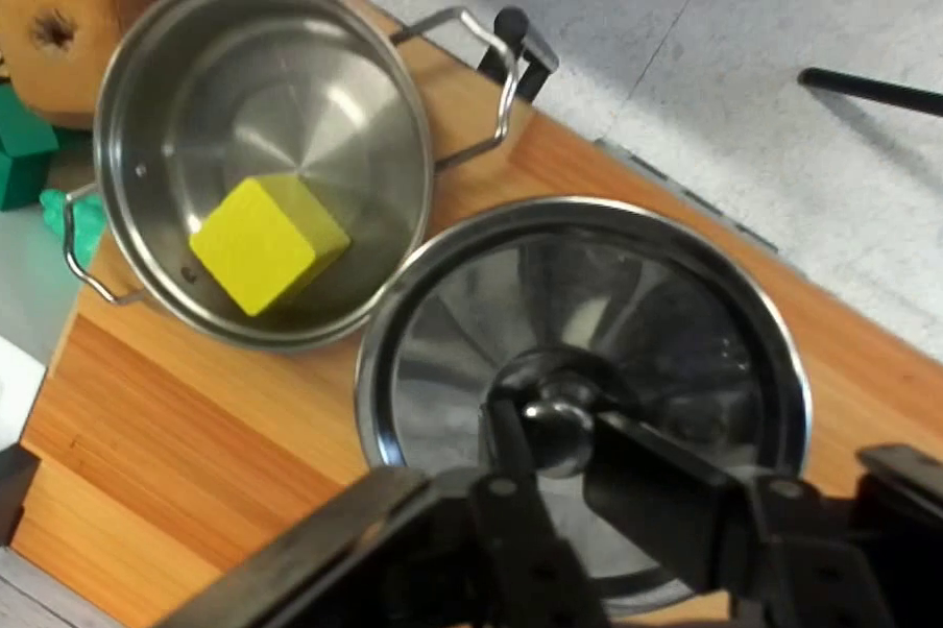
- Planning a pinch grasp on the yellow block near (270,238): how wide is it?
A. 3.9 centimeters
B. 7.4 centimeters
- A
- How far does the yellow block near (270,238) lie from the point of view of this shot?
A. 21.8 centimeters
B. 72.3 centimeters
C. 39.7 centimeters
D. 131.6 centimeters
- A
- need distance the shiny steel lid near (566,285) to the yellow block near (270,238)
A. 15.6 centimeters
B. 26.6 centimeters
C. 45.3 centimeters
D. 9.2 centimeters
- D
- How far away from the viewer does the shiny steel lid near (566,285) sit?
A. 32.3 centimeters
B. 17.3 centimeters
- B
